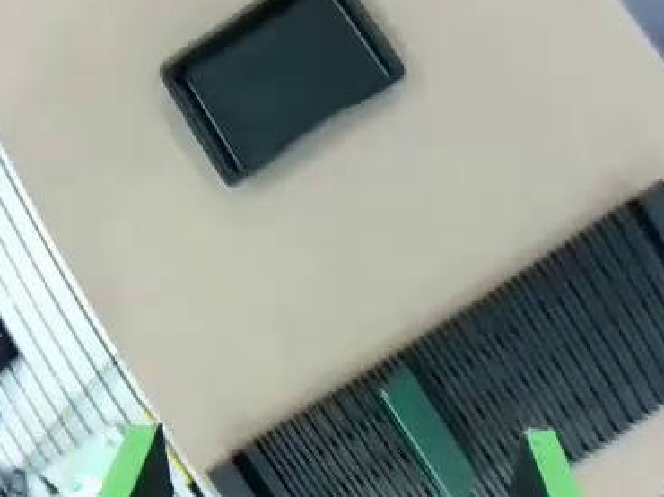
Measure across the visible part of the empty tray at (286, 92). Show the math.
Actual size ≈ 19.0 cm
Opposite edges: (192, 128), (369, 15)
Size in pixels = sqrt((369 - 192)^2 + (128 - 15)^2) = 210 px
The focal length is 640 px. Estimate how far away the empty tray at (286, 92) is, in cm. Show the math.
Depth = focal length * actual size / size in pixels = 640 * 19.0 / 210 = 57.9 cm
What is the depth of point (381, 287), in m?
0.578
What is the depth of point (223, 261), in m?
0.600
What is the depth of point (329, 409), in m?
0.571
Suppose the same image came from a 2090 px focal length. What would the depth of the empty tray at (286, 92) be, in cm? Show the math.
Depth = focal length * actual size / size in pixels = 2090 * 19.0 / 210 = 189.1 cm
